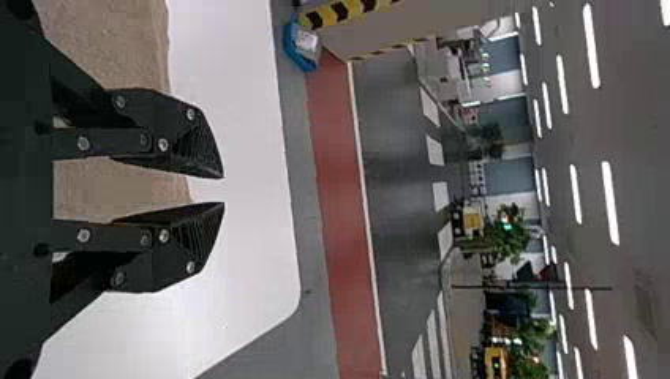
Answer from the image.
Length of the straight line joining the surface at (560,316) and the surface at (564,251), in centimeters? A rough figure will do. About 266cm.
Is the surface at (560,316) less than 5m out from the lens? No.
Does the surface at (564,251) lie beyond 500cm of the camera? Yes.
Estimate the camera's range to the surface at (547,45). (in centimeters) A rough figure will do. About 826cm.
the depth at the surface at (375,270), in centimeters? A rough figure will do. About 322cm.
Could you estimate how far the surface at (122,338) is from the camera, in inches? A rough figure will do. About 12in.
